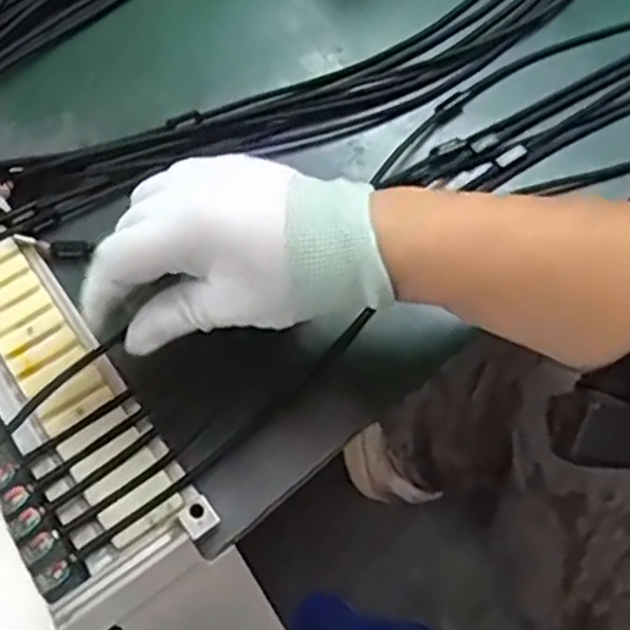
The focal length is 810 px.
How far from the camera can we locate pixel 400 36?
50.2 centimetres

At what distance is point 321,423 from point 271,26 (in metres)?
0.26

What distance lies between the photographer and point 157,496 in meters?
0.36

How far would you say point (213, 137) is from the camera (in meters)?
0.44

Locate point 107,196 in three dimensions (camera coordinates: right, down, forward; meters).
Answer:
(-0.110, -0.063, 0.416)

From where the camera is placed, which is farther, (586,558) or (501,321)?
(586,558)

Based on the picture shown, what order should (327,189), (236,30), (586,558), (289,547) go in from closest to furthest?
(327,189), (586,558), (236,30), (289,547)

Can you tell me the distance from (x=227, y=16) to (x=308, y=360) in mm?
235

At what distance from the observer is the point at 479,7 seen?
0.53 meters

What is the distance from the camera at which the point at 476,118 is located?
67.1 centimetres

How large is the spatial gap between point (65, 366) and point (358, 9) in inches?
11.62

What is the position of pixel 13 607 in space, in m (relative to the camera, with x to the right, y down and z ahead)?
(-0.108, 0.105, 0.290)

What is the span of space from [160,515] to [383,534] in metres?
0.71

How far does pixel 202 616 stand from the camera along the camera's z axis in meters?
0.52

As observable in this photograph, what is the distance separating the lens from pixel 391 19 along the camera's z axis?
0.51 metres

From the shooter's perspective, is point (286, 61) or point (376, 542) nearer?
point (286, 61)

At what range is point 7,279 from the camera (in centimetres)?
38.8

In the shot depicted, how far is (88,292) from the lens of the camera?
1.124 ft

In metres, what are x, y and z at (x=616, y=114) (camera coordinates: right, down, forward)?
(0.179, -0.120, 0.491)

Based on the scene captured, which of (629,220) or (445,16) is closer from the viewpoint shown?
(629,220)

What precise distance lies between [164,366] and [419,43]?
0.888 feet

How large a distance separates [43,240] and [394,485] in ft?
1.59

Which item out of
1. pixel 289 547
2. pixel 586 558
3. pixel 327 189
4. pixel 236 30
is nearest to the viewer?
pixel 327 189
